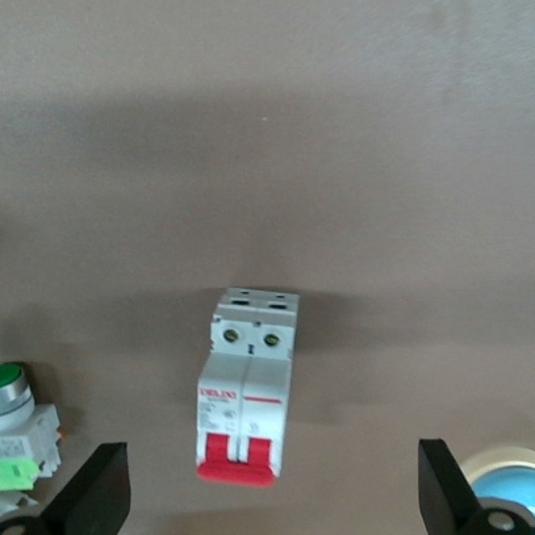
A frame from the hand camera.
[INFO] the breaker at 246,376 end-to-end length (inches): 4
